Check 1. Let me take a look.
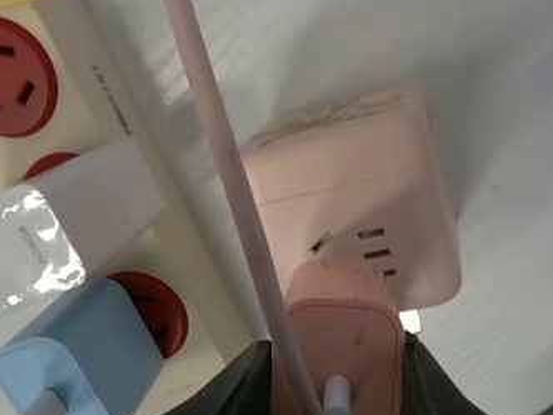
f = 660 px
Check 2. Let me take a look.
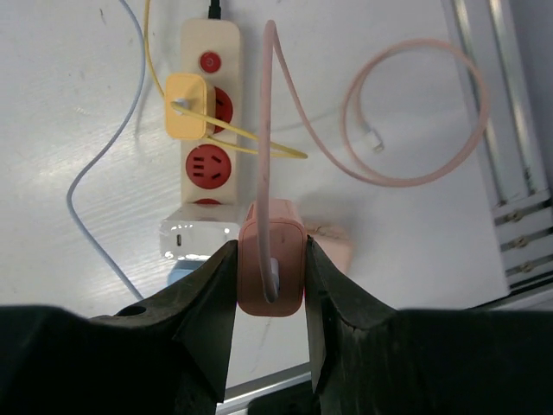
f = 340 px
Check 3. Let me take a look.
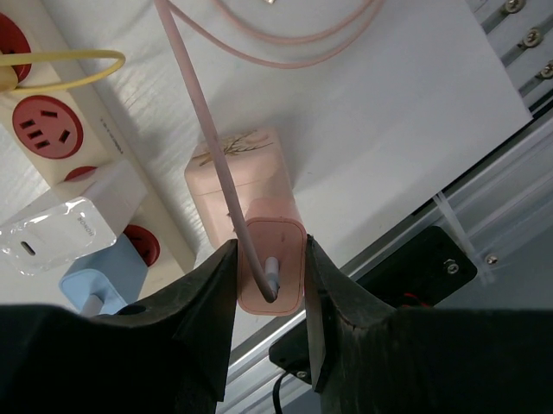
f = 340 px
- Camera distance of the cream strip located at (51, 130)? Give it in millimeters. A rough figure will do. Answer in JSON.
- {"estimate_mm": 193}
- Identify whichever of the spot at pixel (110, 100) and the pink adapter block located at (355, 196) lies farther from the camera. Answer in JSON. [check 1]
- {"estimate": "spot at pixel (110, 100)"}
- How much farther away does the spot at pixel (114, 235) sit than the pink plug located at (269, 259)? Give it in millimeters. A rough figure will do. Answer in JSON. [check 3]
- {"estimate_mm": 44}
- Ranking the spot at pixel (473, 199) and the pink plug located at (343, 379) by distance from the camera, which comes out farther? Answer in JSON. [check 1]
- {"estimate": "spot at pixel (473, 199)"}
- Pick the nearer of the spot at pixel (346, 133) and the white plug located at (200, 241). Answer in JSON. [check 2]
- {"estimate": "white plug located at (200, 241)"}
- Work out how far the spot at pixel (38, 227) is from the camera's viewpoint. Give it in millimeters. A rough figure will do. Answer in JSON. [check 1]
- {"estimate_mm": 168}
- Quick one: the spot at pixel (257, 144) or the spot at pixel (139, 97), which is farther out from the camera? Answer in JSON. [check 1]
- {"estimate": "spot at pixel (139, 97)"}
